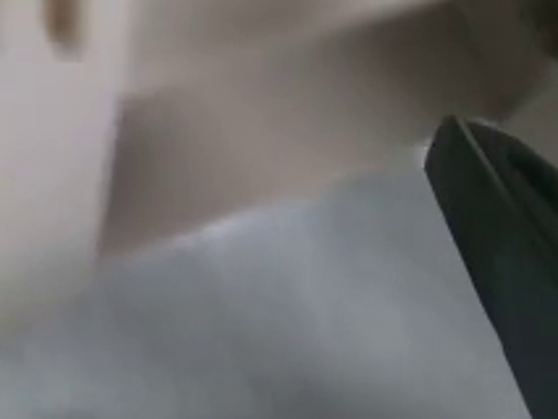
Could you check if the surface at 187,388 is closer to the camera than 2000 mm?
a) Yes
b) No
a)

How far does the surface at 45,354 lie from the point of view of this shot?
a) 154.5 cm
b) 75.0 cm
b)

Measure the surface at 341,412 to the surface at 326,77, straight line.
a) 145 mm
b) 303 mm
b)

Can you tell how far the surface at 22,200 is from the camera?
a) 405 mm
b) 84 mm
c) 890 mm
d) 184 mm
a)

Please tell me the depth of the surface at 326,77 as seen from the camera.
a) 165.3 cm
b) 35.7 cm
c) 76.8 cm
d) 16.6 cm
c)

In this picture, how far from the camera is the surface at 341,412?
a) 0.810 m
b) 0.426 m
a)

